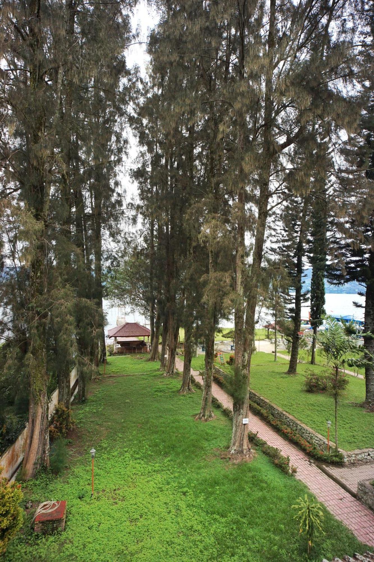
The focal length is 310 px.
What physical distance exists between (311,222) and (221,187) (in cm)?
651

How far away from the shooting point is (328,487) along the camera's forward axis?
7.34m

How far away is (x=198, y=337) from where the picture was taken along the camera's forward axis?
11.8m

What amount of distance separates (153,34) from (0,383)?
38.5 feet

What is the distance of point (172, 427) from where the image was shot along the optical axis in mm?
10117

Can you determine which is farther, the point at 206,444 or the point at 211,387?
the point at 211,387

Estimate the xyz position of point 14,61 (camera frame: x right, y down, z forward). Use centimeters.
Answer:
(-426, -539, 770)

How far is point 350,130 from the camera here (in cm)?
736

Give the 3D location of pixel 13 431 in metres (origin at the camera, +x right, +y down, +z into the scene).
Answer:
(-4.38, 3.80, 7.88)

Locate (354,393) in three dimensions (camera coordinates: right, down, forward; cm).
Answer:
(771, 518, 1440)

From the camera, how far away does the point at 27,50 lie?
7.30 meters

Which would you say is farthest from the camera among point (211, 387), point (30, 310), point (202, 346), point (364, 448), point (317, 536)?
point (202, 346)

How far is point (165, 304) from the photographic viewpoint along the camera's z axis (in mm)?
16391

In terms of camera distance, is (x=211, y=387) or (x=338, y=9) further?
(x=211, y=387)

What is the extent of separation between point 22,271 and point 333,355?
8858mm

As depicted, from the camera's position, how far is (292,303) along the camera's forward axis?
17.7m

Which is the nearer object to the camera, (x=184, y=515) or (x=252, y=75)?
(x=184, y=515)

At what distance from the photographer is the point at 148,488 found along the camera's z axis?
684 cm

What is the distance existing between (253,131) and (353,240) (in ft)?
13.1

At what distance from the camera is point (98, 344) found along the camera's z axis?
54.9ft

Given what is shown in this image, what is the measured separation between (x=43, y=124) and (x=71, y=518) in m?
8.55

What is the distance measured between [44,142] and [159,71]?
7.01m

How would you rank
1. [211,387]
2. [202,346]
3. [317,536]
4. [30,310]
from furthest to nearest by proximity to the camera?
[202,346] > [211,387] > [30,310] > [317,536]
